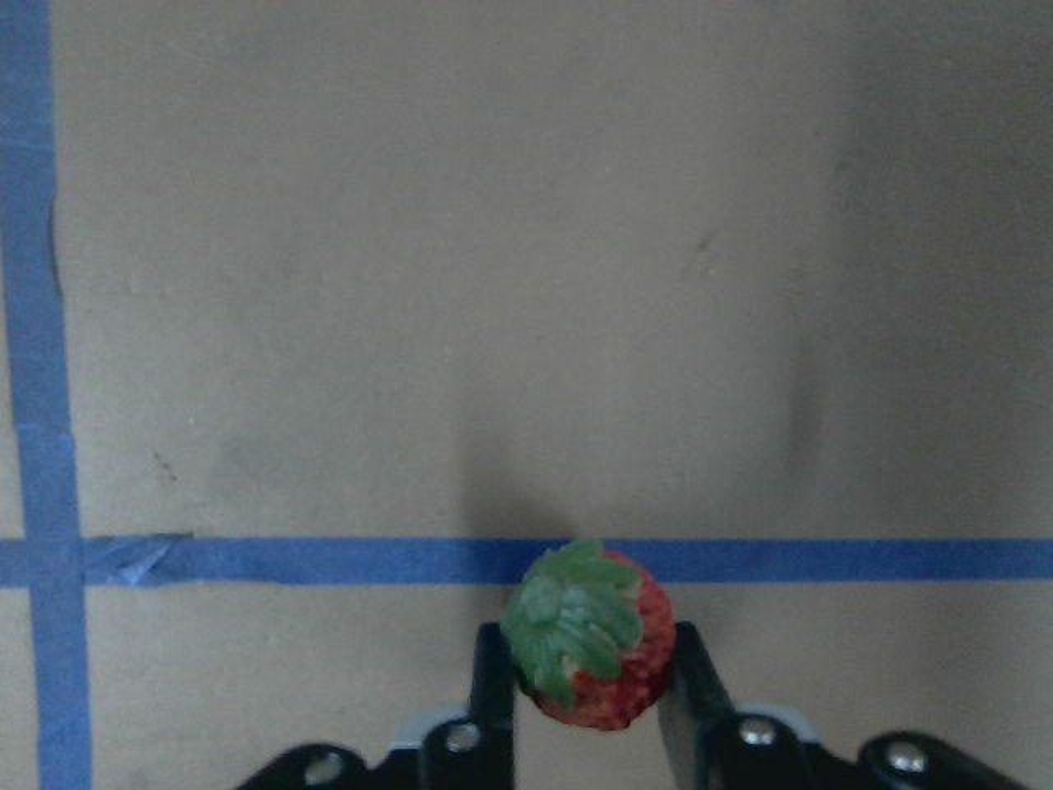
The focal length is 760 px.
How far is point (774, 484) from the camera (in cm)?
16.3
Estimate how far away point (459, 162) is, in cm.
14.3
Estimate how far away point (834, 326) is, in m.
0.16
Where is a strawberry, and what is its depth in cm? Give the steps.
Location: (586, 621)
Edge pixels: (517, 591), (666, 685)
Apparent span = √((666 − 517)² + (685 − 591)²) = 176 px
Actual span ≈ 3.1 cm
Distance from the camera = focal length × actual span / apparent span = 760 × 3.1 / 176 = 13.4 cm
